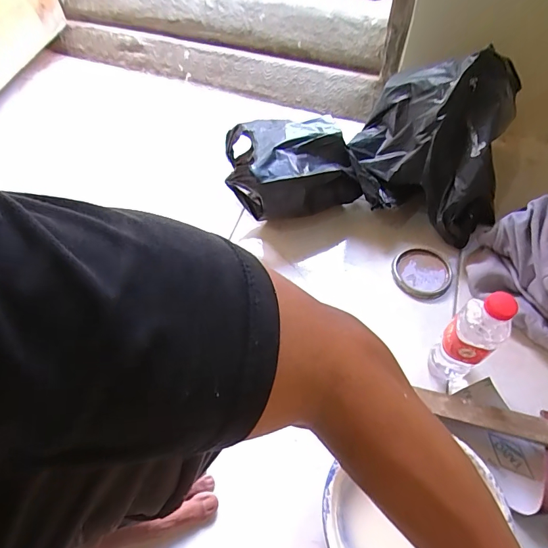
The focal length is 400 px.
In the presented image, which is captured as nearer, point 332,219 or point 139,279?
point 139,279

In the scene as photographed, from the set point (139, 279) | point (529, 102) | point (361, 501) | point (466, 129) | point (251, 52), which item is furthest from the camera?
point (251, 52)

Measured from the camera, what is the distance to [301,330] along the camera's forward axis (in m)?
0.186

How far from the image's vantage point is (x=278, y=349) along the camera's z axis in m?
0.176

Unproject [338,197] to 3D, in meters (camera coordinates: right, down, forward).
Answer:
(0.116, -0.137, 0.715)

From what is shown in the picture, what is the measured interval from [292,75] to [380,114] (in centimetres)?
29.1

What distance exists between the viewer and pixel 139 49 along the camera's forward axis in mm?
997

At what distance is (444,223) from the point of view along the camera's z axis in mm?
651

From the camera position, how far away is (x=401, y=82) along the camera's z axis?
0.723 meters

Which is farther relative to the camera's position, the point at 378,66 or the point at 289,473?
the point at 378,66

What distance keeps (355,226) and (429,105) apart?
0.233m

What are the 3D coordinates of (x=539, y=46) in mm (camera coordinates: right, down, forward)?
(505, -431, 758)

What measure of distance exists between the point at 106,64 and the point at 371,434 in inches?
45.25

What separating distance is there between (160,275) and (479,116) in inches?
25.43

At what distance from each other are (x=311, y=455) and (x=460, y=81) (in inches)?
23.04

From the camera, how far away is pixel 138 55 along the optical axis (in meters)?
1.016

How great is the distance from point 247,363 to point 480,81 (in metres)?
0.640

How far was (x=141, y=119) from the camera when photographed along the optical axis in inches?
46.49

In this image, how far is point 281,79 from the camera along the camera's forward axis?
937 mm

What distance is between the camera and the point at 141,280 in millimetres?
148

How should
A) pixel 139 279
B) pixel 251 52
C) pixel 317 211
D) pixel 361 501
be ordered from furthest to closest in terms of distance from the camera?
pixel 251 52
pixel 317 211
pixel 361 501
pixel 139 279

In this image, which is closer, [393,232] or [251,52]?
[393,232]

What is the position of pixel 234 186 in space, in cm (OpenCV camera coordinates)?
(-6.8, -15.0, 68.0)
